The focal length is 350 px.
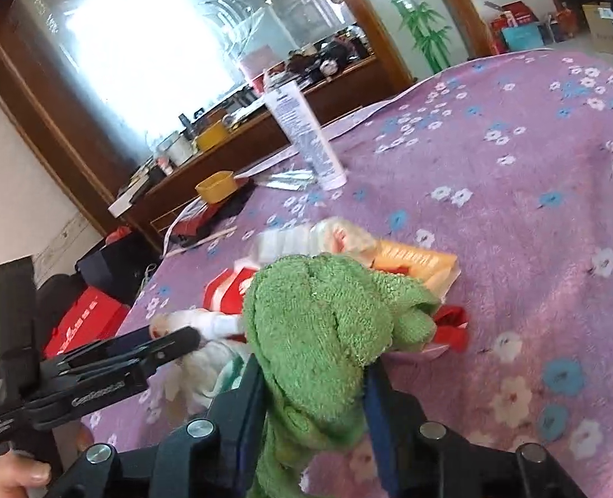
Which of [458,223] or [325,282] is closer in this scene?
[325,282]

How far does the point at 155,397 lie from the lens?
32.7 centimetres

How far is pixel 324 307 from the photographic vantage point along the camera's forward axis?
0.392 feet

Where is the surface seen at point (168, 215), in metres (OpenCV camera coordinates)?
(-0.543, -0.137, 1.276)

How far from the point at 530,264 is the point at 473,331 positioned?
0.217 feet

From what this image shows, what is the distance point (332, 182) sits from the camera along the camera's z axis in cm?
47.1

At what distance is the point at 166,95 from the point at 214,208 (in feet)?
3.873

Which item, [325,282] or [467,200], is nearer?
[325,282]

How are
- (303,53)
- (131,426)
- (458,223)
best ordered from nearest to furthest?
1. (458,223)
2. (131,426)
3. (303,53)

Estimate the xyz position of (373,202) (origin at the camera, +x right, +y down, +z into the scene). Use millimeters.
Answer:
(76, -53, 387)

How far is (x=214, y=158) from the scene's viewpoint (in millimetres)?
1025

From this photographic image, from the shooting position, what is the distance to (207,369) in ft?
0.774

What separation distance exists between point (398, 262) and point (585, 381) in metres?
0.157

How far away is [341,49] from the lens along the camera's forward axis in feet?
2.687

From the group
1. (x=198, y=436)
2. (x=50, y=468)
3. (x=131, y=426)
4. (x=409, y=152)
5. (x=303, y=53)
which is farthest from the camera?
(x=303, y=53)

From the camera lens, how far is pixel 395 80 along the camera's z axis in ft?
2.663

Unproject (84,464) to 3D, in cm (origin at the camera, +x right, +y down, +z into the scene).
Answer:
(-5.6, 5.2, 6.0)

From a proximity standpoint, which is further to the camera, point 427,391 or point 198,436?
point 427,391

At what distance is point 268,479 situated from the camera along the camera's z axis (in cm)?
10.2

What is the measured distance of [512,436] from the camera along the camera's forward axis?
0.133m

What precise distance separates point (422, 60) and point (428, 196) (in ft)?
2.521

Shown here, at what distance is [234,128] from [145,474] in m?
1.043

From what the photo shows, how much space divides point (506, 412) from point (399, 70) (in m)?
0.869
